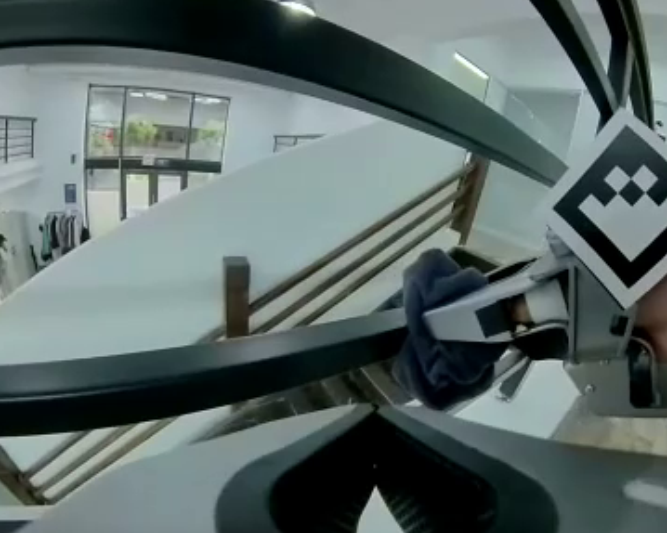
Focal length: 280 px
Operator: Camera-to-spot at pixel [361, 277] range? (Unit: cm)
Robot: 211 centimetres.
Operator: Roughly how far is the spot at pixel [333, 138] from the spot at pixel [485, 17] in the actual scene? (Unit: cm)
Robot: 207 centimetres.
Operator: For my depth test, please say which of the spot at pixel [454, 43] and the spot at pixel [485, 17] is the farther object.
Robot: The spot at pixel [454, 43].
Operator: Is it the case that the spot at pixel [508, 75] lies farther from the camera than the spot at pixel [117, 312]? Return a boolean.
Robot: True
Operator: I'm wondering how far the spot at pixel [415, 325] is from the spot at pixel [454, 43]. (Unit: cm)
Robot: 376 centimetres.
Operator: depth from camera for the spot at pixel [415, 325]
(Unit: cm)
Robot: 21 centimetres.
Operator: how far is it the spot at pixel [117, 312] to the spot at pixel [361, 277]
(Unit: cm)
Robot: 161 centimetres.
Operator: How much distance separates the camera from the spot at pixel [333, 138]? (Unit: cm)
Robot: 165 centimetres.
